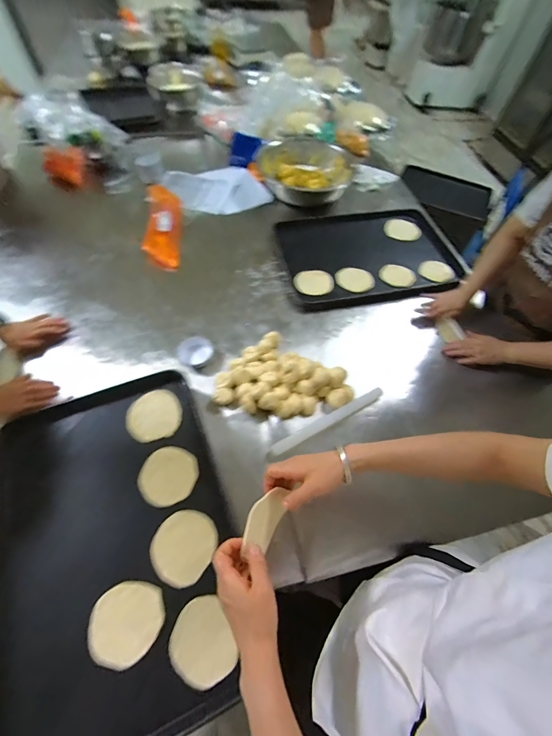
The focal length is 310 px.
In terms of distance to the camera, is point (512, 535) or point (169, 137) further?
point (169, 137)

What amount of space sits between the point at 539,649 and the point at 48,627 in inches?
26.88

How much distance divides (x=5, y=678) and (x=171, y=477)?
34.7 cm

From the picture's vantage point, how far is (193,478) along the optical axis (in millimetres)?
630

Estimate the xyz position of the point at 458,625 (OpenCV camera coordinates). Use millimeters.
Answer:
(166, 234, 283)

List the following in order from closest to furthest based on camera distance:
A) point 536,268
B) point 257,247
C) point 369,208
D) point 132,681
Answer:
point 132,681 < point 536,268 < point 257,247 < point 369,208

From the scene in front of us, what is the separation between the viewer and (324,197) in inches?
45.16

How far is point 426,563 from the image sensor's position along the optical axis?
0.507 meters

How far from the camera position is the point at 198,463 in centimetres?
64.2

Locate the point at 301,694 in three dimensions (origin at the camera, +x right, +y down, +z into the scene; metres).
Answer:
(0.042, 0.541, 0.517)

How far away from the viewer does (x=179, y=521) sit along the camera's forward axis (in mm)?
575

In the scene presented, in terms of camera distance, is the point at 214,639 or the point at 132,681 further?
the point at 214,639

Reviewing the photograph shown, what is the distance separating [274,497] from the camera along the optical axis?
18.46 inches

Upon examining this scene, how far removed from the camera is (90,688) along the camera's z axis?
48.8cm

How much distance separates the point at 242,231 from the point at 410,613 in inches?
40.35

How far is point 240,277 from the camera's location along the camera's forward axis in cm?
97.9

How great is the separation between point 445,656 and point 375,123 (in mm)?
1913

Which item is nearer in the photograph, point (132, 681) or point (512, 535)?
point (132, 681)

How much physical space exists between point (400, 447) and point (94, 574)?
0.613 m

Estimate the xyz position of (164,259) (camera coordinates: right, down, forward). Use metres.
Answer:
(-0.359, -0.349, 1.003)

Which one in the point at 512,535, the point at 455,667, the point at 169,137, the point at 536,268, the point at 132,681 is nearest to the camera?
the point at 455,667

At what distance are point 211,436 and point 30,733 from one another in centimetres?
49.9

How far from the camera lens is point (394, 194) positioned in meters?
1.229
